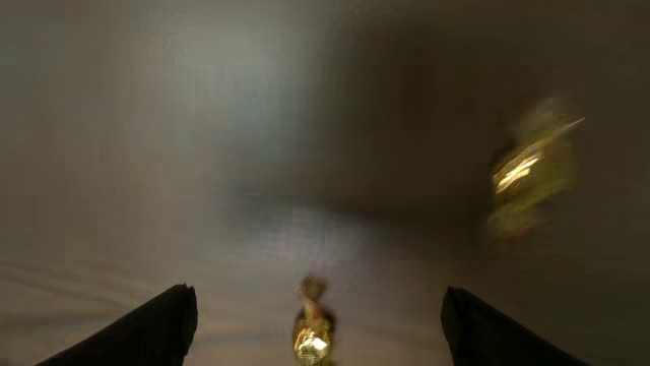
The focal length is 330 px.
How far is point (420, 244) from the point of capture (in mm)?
158

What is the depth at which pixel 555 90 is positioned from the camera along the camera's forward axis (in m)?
0.136

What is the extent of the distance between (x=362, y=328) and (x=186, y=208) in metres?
0.108

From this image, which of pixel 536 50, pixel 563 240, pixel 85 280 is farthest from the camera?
pixel 85 280

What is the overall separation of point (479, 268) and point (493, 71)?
9.0 centimetres

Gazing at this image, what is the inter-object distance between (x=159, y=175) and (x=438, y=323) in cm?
15.6

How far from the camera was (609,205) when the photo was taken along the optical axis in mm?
148

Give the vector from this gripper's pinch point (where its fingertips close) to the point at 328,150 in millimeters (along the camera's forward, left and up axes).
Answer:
(49, -2, 46)

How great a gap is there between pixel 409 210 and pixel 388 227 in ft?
0.041

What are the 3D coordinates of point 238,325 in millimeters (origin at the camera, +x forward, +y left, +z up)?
(177, 45, -74)

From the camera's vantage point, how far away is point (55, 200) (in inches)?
6.41

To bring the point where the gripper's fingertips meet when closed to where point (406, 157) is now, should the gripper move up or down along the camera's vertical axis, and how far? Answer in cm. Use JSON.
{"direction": "up", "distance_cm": 4.3}

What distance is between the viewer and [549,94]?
0.137 meters

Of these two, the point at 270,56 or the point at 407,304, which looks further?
the point at 407,304

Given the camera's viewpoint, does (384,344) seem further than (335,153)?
Yes

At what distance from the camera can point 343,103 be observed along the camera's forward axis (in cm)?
14.2

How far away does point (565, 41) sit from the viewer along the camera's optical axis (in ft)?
0.431

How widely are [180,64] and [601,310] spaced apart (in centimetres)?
22.8

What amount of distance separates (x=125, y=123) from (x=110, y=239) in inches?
2.38

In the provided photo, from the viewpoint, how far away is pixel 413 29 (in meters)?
0.133

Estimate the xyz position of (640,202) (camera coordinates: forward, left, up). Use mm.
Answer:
(147, -141, -7)

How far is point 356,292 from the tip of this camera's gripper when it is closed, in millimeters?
73

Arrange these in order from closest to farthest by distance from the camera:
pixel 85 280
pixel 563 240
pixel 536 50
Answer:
pixel 536 50 → pixel 563 240 → pixel 85 280

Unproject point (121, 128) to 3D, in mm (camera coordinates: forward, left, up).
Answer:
(151, 92, 26)

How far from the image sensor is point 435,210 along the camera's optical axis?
0.503ft

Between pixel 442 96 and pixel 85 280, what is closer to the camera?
pixel 442 96

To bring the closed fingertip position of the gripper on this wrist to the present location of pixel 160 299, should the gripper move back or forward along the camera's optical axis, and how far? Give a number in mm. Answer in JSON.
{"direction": "back", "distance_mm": 18}
